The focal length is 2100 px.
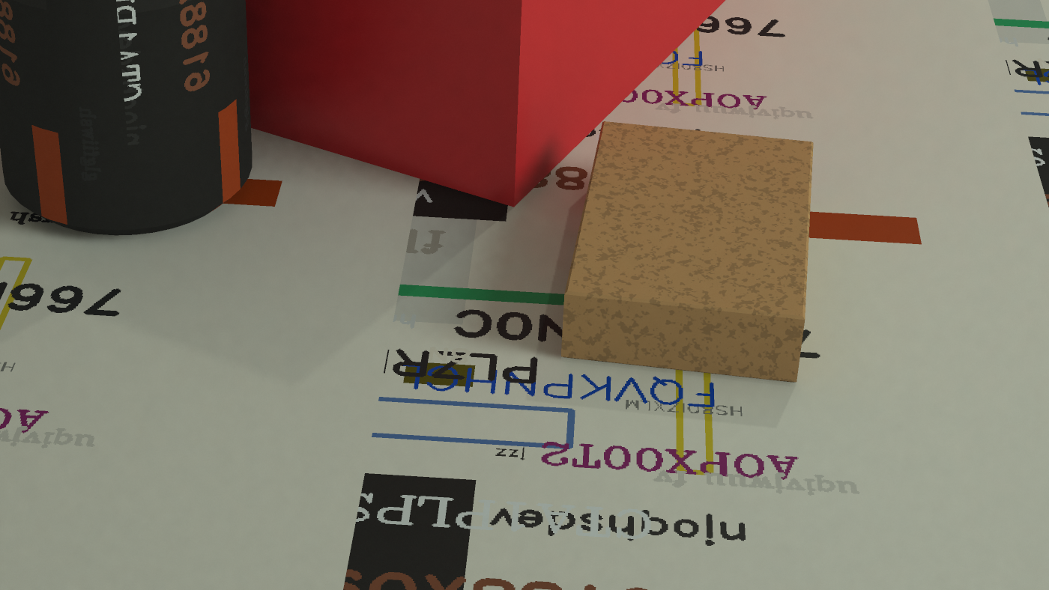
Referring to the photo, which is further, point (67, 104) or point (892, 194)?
point (892, 194)

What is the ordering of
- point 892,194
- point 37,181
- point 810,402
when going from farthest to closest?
point 892,194 > point 37,181 > point 810,402

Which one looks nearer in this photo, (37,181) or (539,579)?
(539,579)

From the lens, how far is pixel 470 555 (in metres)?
0.59

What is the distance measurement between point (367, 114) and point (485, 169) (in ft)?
0.16

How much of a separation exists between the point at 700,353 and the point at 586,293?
41 millimetres

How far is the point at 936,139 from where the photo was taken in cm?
79.8

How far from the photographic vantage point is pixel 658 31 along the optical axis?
829mm

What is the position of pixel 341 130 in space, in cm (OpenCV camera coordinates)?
(-6.7, -6.0, 76.7)

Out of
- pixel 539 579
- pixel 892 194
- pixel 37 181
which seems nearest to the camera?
pixel 539 579

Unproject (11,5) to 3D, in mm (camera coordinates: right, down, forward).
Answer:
(-165, -93, 677)

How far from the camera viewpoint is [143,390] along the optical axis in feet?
2.13

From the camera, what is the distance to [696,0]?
0.86 meters

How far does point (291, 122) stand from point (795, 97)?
0.20 m

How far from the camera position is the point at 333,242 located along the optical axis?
0.72 meters

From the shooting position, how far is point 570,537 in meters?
0.60

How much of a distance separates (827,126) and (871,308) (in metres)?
0.12

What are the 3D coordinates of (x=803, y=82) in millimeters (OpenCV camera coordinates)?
(110, -84, 833)

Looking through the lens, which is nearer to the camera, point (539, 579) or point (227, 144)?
point (539, 579)

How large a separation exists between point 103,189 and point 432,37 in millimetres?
124

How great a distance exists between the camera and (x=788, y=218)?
0.70 meters

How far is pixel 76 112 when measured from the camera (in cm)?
68.9

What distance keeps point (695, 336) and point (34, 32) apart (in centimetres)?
23.3
